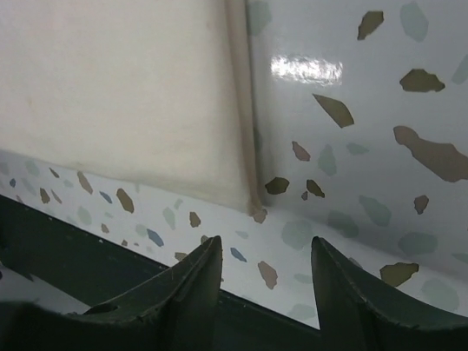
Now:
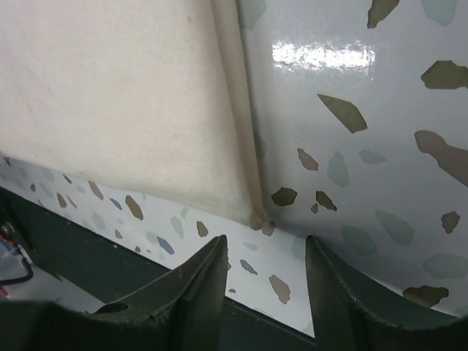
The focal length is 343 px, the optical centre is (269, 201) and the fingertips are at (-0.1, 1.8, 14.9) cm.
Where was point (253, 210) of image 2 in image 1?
[250, 197]
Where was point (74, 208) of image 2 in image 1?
[58, 203]
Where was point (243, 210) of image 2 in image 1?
[241, 196]
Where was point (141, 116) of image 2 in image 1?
[152, 110]
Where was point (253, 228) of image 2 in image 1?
[249, 214]
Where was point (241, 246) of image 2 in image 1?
[233, 234]
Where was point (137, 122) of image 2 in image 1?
[148, 116]
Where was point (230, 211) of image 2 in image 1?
[228, 198]
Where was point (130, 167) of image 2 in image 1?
[134, 158]
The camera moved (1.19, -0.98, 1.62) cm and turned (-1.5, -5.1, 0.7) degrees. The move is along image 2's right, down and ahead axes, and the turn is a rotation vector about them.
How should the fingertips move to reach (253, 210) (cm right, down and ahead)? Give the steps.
In image 1: (250, 197)
Lens distortion: small
Without the rotation = (250, 197) rotated by (1.5, 5.1, -0.7) degrees = (280, 188)
Parallax in x = 280 - 253 = 27 px
Pixels from centre = 280 - 269 = 11 px
Depth = (focal length * move right - pixels from centre * move ahead) / parallax = (343 * 1.19 - 11 * 1.62) / 27 = (408.17 - 17.82) / 27 = 390.35 / 27 = 14.5 cm
Right of the camera = (x - centre x) * depth / focal length = (253 - 269) * 14.5 / 343 = -0.7 cm
Down from the camera = (y - centre y) * depth / focal length = (210 - 201) * 14.5 / 343 = 0.4 cm
Offset = (right, down, depth) - fingertips = (-0.7, 0.4, 14.5) - (-0.1, 1.8, 14.9) = (-0.6, -1.4, -0.4) cm
If I closed now, would that point be between the fingertips? maybe
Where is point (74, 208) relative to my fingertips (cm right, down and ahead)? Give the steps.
In image 1: (58, 203)
Lens distortion: small
Without the rotation = (58, 203) rotated by (1.5, 5.1, -0.7) degrees = (98, 196)
Parallax in x = 98 - 74 = 24 px
Pixels from centre = 98 - 269 = -171 px
Depth = (focal length * move right - pixels from centre * move ahead) / parallax = (343 * 1.19 - (-171) * 1.62) / 24 = (408.17 - (-277.02)) / 24 = 685.19 / 24 = 28.5 cm
Right of the camera ~ -16.4 cm
Down from the camera ~ 0.5 cm
Offset = (right, down, depth) - fingertips = (-16.4, 0.5, 28.5) - (-0.1, 1.8, 14.9) = (-16.3, -1.3, 13.6) cm
If I closed now, would that point be between the fingertips? no
